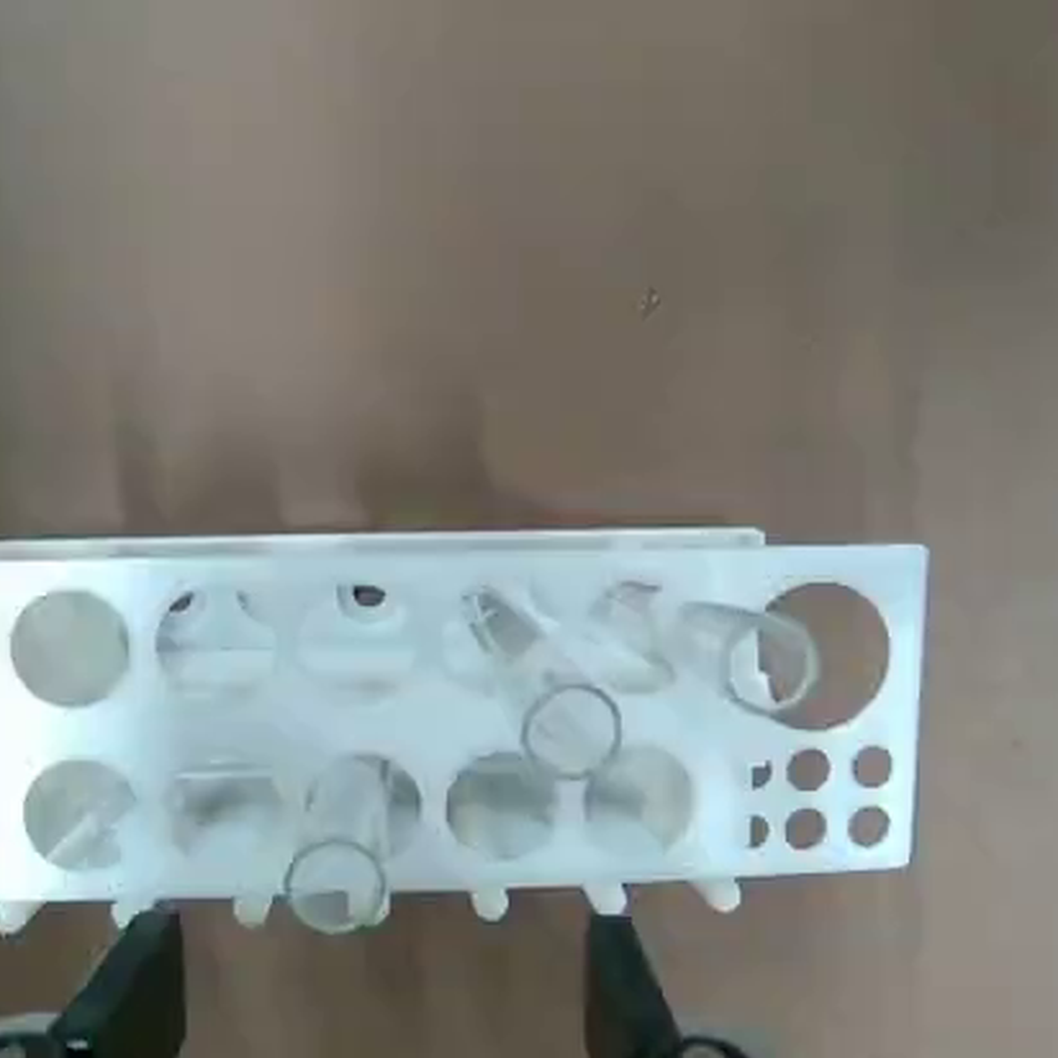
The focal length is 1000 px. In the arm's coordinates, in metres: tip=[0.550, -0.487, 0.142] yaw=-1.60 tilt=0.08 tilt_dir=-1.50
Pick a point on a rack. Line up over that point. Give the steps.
Rack: at (358, 722)
Going straight down, the gripper lands at: (388, 880)
Offset right in the image: about -0.006 m
Offset up in the image: about 0.028 m
Image right, in the arm's axes = (cos(yaw), sin(yaw)) = (cos(-1.60), sin(-1.60)) = (-0.029, -1.000)
Image up, in the arm's axes = (-sin(yaw), cos(yaw)) = (1.000, -0.029)
Move = offset right * image right + offset up * image up = -0.006 * (-0.029, -1.000) + 0.028 * (1.000, -0.029) = (0.028, 0.005) m
Target = tip + move = (0.550, -0.487) + (0.028, 0.005) = (0.578, -0.482) m
Distance to move = sqrt(0.028^2 + 0.005^2) = 0.028 m
Lined up before the move (within 0.02 m)? 0.028 >= 0.02, so no
